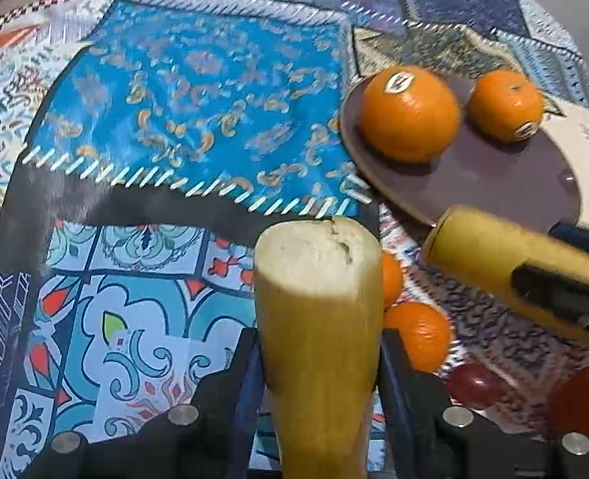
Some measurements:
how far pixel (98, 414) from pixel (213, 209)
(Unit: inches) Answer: 4.9 in.
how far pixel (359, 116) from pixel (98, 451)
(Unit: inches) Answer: 9.3 in.
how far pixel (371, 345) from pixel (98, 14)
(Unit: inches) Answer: 16.1 in.
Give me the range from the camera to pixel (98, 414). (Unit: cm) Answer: 14.9 cm.
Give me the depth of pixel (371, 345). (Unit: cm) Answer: 9.9 cm.
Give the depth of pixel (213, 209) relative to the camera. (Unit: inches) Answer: 8.7 in.
